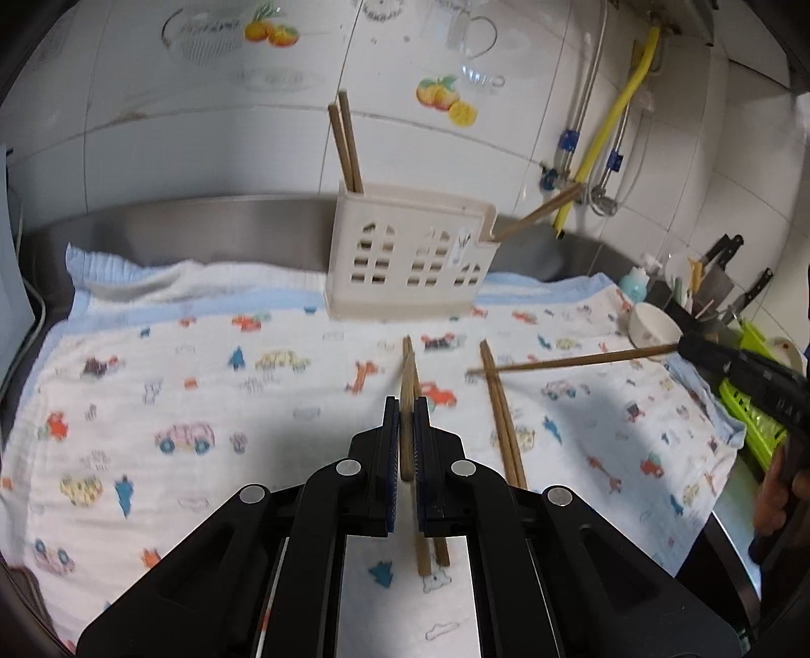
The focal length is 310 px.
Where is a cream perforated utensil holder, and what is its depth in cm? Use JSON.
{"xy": [411, 254], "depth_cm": 31.9}
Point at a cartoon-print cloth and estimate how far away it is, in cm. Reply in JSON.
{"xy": [195, 435], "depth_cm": 18.7}
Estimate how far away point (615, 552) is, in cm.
4.2
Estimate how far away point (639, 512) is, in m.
0.200
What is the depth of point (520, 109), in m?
0.377
